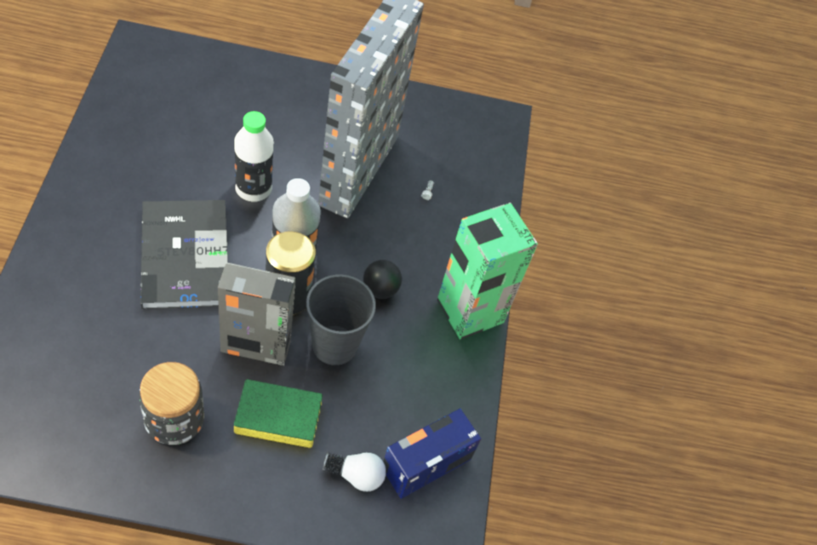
Operator: What's the distance from my viewpoint to the jar near (172,403)?
Robot: Measured from the camera, the jar near (172,403) is 1.21 meters away.
Operator: Find the distance between the bulb near (358,469) and the camera.
Robot: The range from the camera to the bulb near (358,469) is 1.25 meters.
Operator: Which is farther out, pixel (755,258) or the box near (255,313)?
Robot: Checking pixel (755,258) against the box near (255,313), the farther from the camera turns out to be pixel (755,258).
Operator: Give the depth of pixel (757,243) relative to the camera.
Robot: The estimated depth of pixel (757,243) from the camera is 2.61 meters.
Operator: Estimate how far from the lens pixel (784,63) is.
Robot: Looking through the camera, pixel (784,63) is about 3.01 meters away.
Operator: I'd like the distance from the camera to pixel (422,79).
Robot: The distance from the camera to pixel (422,79) comes out to 2.77 meters.
Operator: Which of pixel (294,210) or pixel (778,289) is the shorter distance from the camera?
Robot: Looking at pixel (294,210) and pixel (778,289), the camera sits closer to pixel (294,210).
